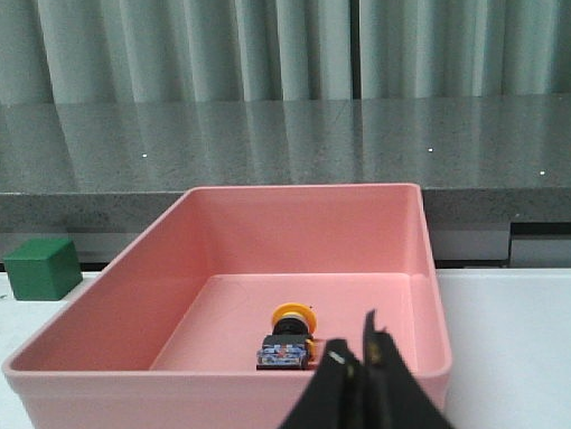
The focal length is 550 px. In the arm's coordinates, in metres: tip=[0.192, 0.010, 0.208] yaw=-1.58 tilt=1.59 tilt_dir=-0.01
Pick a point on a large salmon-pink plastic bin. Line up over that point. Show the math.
Large salmon-pink plastic bin: pixel (146, 397)
Going straight down, the gripper lands: below the picture
Gap right in the picture ≈ -0.117 m
Gap up in the picture ≈ 0.142 m
Picture right, in the arm's axes = (cos(yaw), sin(yaw)) = (cos(-1.58), sin(-1.58)) = (-0.009, -1.000)
Picture up, in the arm's axes = (-sin(yaw), cos(yaw)) = (1.000, -0.009)
Move = gap right * picture right + gap up * picture up = -0.117 * (-0.009, -1.000) + 0.142 * (1.000, -0.009) = (0.143, 0.116) m
New position = tip + move = (0.192, 0.010) + (0.143, 0.116) = (0.335, 0.126) m
Length of the move = sqrt(0.143^2 + 0.116^2) = 0.184 m
Lined up before moving (within 0.02 m)? 0.184 >= 0.02, so no
